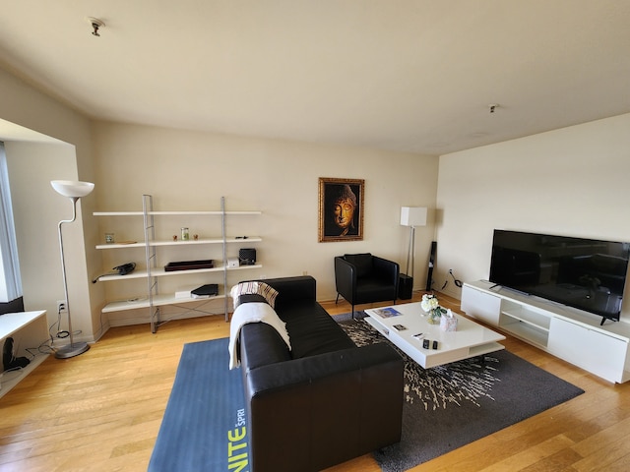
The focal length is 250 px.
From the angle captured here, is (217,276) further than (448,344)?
Yes

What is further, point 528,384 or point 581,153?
point 581,153

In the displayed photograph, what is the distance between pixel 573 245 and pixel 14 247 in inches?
222

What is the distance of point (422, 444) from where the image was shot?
1.62m

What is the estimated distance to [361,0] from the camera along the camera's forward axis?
111 cm

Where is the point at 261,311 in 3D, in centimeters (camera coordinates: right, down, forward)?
(-42, 58, 195)

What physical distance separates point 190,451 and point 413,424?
4.87 ft

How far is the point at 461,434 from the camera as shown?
170 centimetres

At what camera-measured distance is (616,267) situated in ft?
7.57

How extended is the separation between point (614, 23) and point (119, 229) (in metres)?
4.34

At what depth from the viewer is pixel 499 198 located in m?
3.48

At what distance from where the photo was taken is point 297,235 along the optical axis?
3.78m

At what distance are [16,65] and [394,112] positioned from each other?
288 cm

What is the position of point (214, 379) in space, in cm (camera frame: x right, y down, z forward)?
(-89, 126, 221)

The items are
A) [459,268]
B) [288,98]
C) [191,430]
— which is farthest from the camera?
[459,268]

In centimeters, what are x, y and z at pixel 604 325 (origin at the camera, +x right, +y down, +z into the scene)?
(263, 82, 228)

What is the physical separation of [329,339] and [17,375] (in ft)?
9.00

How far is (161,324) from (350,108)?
340 centimetres

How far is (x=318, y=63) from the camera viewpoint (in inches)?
63.9

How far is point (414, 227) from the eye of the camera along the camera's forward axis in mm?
4422

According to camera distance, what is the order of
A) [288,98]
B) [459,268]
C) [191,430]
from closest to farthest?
[191,430], [288,98], [459,268]

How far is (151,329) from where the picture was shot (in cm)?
307
